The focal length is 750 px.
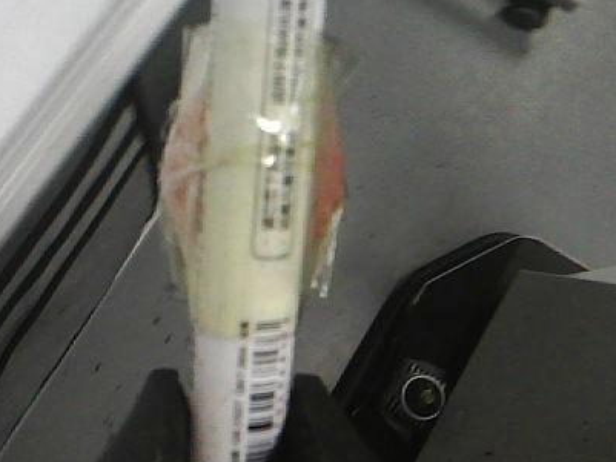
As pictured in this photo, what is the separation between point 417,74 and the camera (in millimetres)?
1141

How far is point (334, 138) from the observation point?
108 millimetres

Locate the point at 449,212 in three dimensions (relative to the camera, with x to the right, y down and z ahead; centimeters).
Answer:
(20.0, -2.7, 110.6)

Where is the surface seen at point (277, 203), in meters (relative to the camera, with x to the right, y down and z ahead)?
(-0.004, -0.004, 0.099)

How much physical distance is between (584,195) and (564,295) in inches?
15.03

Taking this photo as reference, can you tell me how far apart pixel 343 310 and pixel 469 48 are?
17.43 inches

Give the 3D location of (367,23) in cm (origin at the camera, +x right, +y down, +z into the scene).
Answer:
(8.9, -31.1, 114.4)

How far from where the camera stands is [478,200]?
1116 millimetres

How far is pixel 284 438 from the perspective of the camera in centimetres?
10.2

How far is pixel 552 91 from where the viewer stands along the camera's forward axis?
3.833 ft

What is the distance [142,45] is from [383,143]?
897 millimetres

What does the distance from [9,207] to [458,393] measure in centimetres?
71.3

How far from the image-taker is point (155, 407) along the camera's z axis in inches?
3.86

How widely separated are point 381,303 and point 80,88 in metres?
0.867

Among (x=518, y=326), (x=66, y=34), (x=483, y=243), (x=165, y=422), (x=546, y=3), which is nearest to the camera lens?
(x=165, y=422)

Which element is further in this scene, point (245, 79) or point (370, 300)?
point (370, 300)

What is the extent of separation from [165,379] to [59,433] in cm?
94.7

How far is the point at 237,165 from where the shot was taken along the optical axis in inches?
3.83

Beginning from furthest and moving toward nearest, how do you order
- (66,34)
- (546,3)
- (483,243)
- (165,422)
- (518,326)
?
(546,3), (483,243), (518,326), (66,34), (165,422)

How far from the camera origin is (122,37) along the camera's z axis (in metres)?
0.228

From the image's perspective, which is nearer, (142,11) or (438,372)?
(142,11)

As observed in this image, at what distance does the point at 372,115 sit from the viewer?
1.117 m
